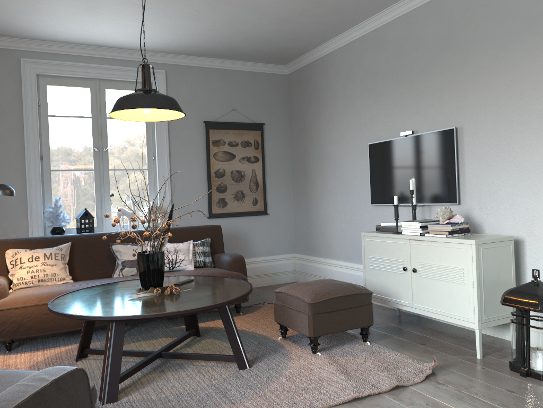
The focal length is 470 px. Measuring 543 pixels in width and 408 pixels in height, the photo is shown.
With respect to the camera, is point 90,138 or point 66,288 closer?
point 66,288

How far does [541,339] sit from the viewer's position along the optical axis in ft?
8.62

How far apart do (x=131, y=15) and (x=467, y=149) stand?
10.0 feet

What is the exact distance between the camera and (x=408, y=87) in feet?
13.6

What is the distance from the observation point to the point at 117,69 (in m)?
5.04

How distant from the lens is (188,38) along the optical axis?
479cm

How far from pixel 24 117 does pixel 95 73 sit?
0.85 m

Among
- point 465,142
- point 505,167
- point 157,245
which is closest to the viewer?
point 157,245

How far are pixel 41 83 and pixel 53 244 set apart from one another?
172 cm

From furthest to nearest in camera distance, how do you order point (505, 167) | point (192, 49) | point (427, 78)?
point (192, 49) → point (427, 78) → point (505, 167)

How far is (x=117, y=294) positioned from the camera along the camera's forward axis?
10.2 ft

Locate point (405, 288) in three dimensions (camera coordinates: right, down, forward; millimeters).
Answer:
(1012, 662, 3554)

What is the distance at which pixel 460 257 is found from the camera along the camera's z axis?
3.09 metres

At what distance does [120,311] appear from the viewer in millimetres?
2616

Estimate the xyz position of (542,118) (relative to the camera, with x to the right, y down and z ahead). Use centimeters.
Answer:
(178, -54, 309)

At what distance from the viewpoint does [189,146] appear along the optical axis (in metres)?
5.43

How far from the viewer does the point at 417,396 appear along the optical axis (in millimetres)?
2485

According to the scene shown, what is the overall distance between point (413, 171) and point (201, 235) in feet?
7.16

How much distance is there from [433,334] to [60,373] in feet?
9.25

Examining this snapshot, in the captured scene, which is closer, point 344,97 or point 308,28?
point 308,28

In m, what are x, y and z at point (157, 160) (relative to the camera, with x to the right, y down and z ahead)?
(-1.27, -0.45, 5.25)

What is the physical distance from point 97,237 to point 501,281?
11.2 ft

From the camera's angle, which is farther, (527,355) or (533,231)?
(533,231)
